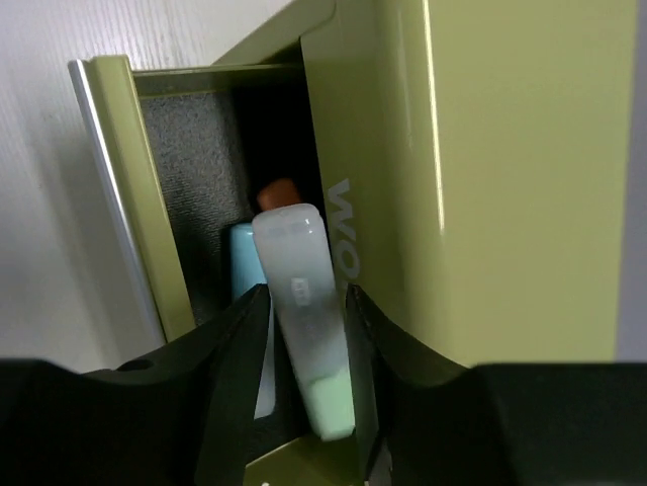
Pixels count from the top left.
Could you figure out which of the surface at column 226, row 221 and the surface at column 125, row 295 is farther away? -> the surface at column 125, row 295
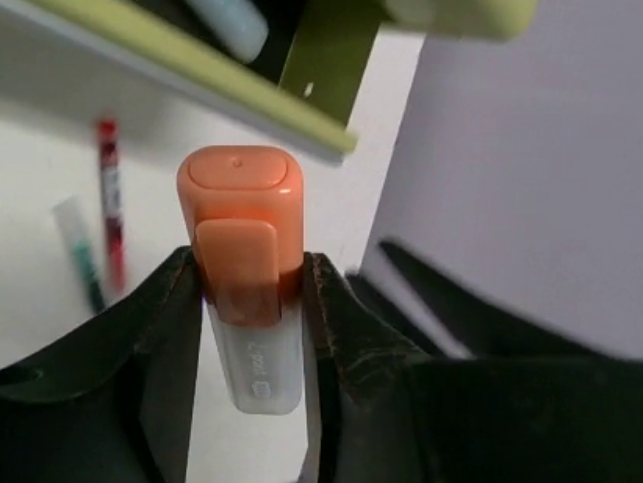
Could you figure out which of the surface at column 161, row 327 and the surface at column 93, row 482 is farther away? -> the surface at column 161, row 327
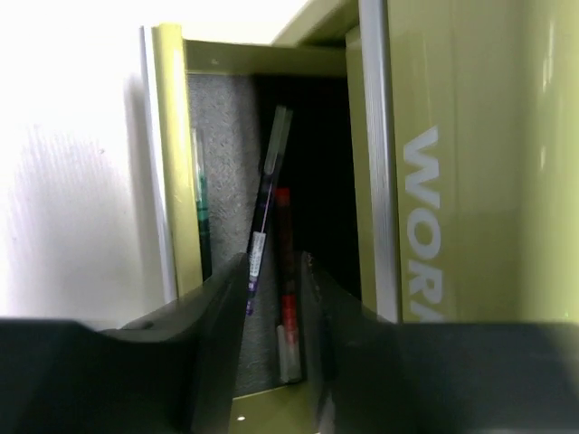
Could you figure out which of the surface at column 64, row 22 and the surface at column 58, row 385 is farther away? -> the surface at column 64, row 22
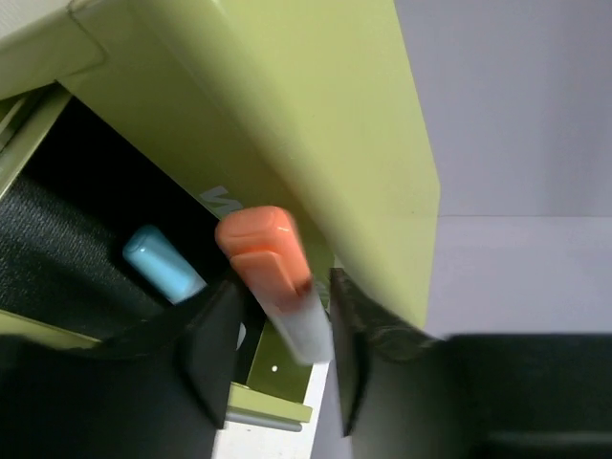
Could you figure out which of the surface at column 458, row 276 and the surface at column 223, row 36 is farther away? -> the surface at column 458, row 276
